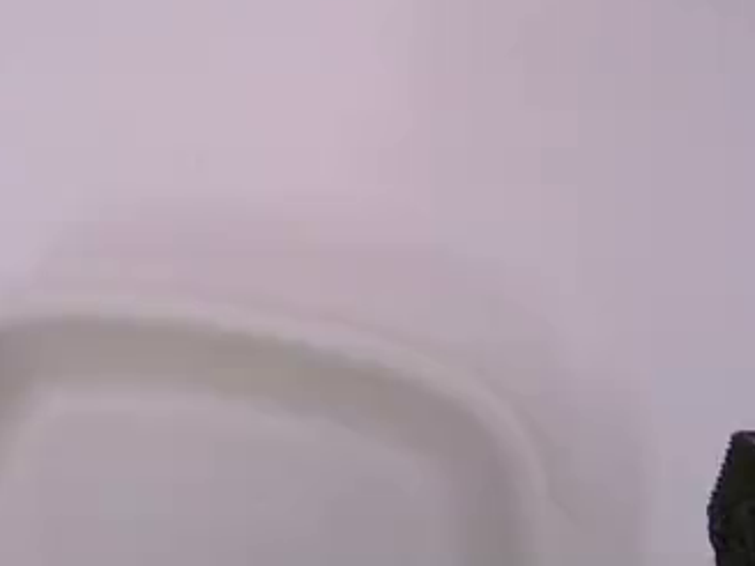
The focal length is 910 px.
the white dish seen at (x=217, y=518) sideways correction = 0.9 inches left
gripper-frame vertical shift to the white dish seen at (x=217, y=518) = 5.7 inches down
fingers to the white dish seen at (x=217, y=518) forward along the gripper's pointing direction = 5.0 inches
